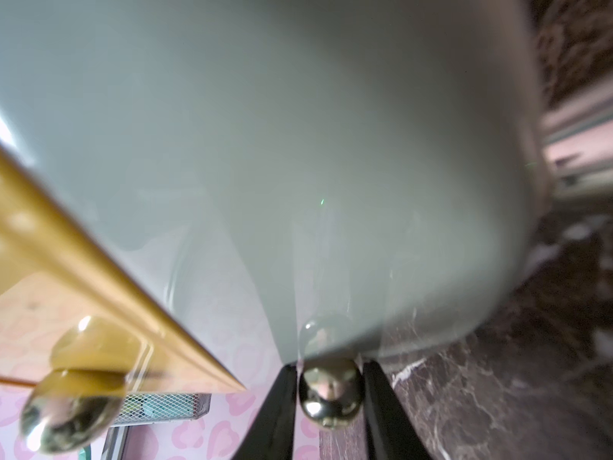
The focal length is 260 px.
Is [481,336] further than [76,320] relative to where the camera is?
Yes

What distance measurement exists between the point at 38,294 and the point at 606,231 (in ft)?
0.428

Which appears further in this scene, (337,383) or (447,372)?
(447,372)

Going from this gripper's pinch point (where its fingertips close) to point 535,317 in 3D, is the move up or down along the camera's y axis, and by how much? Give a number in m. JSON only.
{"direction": "up", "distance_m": 0.026}

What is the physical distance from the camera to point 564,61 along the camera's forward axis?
0.067 metres

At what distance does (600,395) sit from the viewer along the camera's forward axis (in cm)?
5.6

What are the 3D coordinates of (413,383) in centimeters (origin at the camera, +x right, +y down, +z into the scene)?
(6.3, 8.4, 14.6)

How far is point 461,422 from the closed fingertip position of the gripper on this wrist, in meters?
0.065

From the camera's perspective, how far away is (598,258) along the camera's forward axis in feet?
0.188

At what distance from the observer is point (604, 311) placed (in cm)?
5.6

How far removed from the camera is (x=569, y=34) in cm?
6.5

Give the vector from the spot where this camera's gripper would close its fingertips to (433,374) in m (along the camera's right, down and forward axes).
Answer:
(0.058, 0.018, 0.032)

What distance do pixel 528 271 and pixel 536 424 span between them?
1.68 inches

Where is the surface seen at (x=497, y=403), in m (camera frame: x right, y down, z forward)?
(0.068, 0.058, 0.087)

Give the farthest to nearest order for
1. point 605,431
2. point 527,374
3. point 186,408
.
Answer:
point 186,408 > point 527,374 > point 605,431

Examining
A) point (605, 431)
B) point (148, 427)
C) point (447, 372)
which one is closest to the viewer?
point (605, 431)

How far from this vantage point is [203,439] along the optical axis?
0.548 metres

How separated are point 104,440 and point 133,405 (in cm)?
11.2

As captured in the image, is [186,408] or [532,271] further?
[186,408]

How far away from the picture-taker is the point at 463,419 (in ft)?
0.341

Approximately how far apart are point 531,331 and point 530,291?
1.1 centimetres

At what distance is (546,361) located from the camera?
2.73 inches

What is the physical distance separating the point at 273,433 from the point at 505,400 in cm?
8.0

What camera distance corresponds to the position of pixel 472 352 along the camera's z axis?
0.100 metres

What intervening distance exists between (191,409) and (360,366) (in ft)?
1.630

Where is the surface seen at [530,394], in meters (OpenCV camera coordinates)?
(0.069, 0.047, 0.074)

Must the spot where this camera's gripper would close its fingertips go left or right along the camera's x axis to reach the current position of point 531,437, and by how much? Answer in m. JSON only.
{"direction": "right", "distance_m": 0.061}
